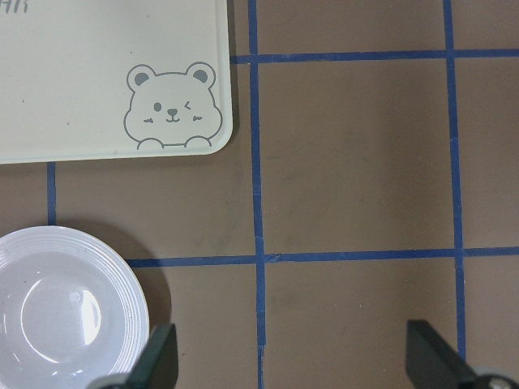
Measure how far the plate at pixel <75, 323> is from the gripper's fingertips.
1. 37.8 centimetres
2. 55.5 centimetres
1

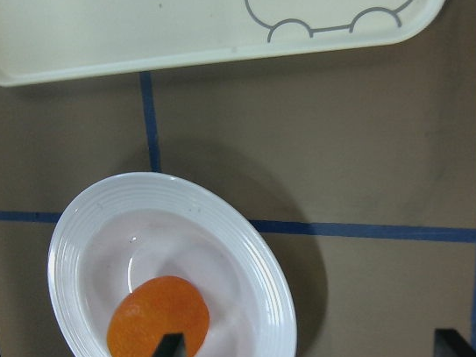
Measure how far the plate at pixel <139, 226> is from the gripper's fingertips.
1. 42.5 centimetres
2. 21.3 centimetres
2

